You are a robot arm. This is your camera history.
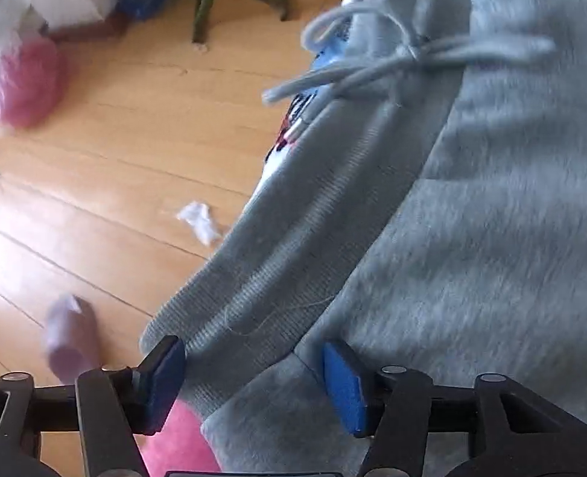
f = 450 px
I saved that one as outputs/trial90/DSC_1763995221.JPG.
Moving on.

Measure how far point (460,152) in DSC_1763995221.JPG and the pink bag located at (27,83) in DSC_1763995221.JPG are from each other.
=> Around 1116 mm
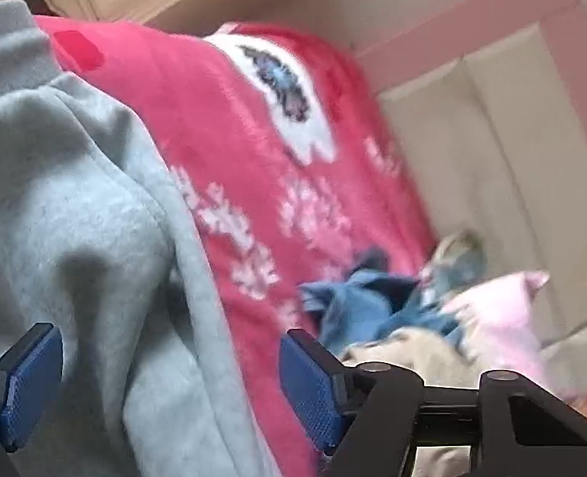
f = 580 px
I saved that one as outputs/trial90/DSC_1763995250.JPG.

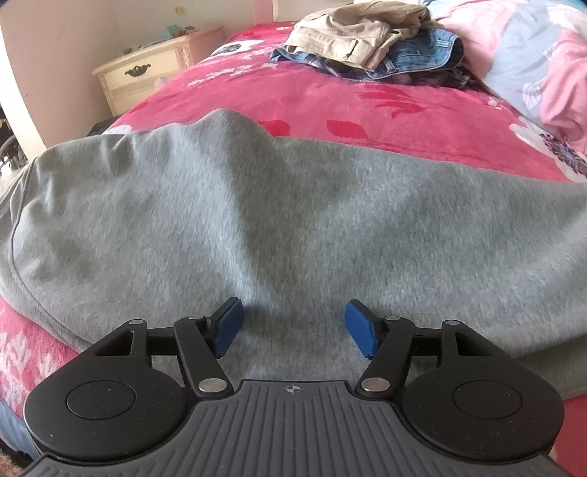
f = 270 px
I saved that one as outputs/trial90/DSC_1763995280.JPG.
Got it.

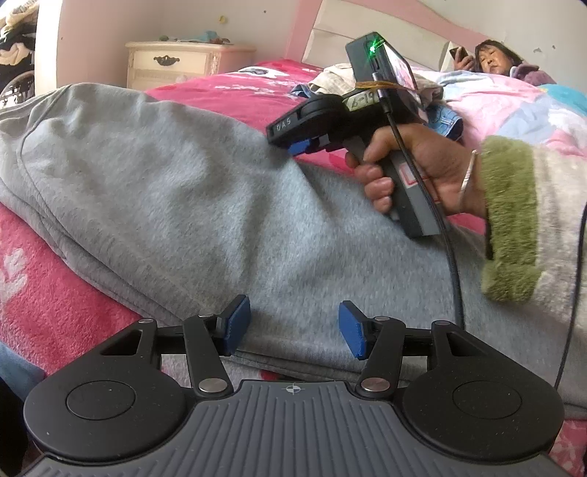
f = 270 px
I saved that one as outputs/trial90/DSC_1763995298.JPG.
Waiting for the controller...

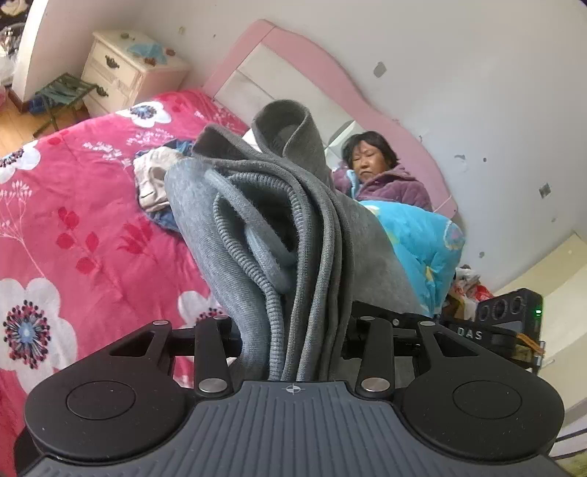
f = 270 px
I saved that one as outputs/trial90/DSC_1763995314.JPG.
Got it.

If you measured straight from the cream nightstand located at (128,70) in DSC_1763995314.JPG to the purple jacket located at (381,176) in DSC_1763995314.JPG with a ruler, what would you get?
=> Around 1294 mm
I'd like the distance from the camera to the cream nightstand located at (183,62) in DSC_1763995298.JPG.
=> Around 911 mm
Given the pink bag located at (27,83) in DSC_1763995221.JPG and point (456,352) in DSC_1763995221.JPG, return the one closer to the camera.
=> Point (456,352) in DSC_1763995221.JPG
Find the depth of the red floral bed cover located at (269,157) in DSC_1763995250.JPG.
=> Around 555 mm
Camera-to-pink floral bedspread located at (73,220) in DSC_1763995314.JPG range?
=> Around 517 mm
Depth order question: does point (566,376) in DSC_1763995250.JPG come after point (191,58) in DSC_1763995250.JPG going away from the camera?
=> Yes
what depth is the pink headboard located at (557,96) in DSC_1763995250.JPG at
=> Around 1057 mm
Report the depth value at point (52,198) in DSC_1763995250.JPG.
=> Around 212 mm
